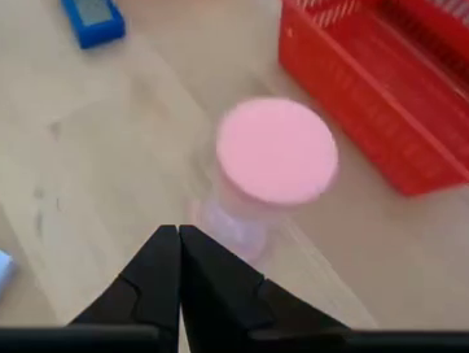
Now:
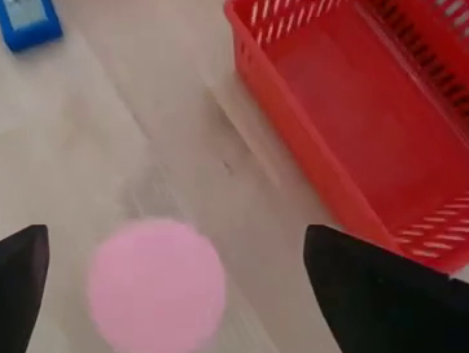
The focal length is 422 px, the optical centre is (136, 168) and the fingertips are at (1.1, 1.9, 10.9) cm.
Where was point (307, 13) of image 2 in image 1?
[335, 13]
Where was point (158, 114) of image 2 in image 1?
[213, 95]
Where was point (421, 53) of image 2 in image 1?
[437, 49]
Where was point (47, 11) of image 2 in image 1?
[113, 13]
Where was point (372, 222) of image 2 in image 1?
[437, 153]
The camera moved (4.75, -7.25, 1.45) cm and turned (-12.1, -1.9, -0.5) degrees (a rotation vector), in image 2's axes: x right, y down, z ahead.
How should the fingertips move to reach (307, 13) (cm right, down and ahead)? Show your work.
Same point in image 1: (335, 13)
Lens distortion: small
Without the rotation = (335, 13) rotated by (12.1, 1.9, 0.5) degrees = (378, -100)
Disparity in y = -100 - 13 = -113 px
Pixels from centre = -100 - 168 = -268 px
Depth = (focal length · move down - pixels from centre · move ahead) / disparity = (422 · (-7.25) - (-268) · 1.45) / (-113) = (-3059.5 - (-388.6)) / (-113) = -2670.9 / (-113) = 23.6 cm
Right of the camera = (x - centre x) · depth / focal length = (307 - 136) · 23.6 / 422 = 9.6 cm
Down from the camera = (y - centre y) · depth / focal length = (13 - 168) · 23.6 / 422 = -8.7 cm
From the fingertips = (right, down, depth) - fingertips = (9.6, -8.7, 23.6) - (1.1, 1.9, 10.9) = (8.5, -10.6, 12.7) cm
Between the fingers? no
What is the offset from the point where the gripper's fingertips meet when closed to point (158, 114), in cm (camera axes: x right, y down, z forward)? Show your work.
Same point in image 1: (213, 95)
Lens distortion: small
Without the rotation = (213, 95) rotated by (12.1, 1.9, 0.5) degrees = (234, -2)
Disparity in y = -2 - 114 = -116 px
Pixels from centre = -2 - 168 = -170 px
Depth = (focal length · move down - pixels from centre · move ahead) / disparity = (422 · (-7.25) - (-170) · 1.45) / (-116) = (-3059.5 - (-246.5)) / (-116) = -2813 / (-116) = 24.2 cm
Right of the camera = (x - centre x) · depth / focal length = (158 - 136) · 24.2 / 422 = 1.3 cm
Down from the camera = (y - centre y) · depth / focal length = (114 - 168) · 24.2 / 422 = -3.1 cm
From the fingertips = (right, down, depth) - fingertips = (1.3, -3.1, 24.2) - (1.1, 1.9, 10.9) = (0.2, -5.0, 13.3) cm
Between the fingers? no
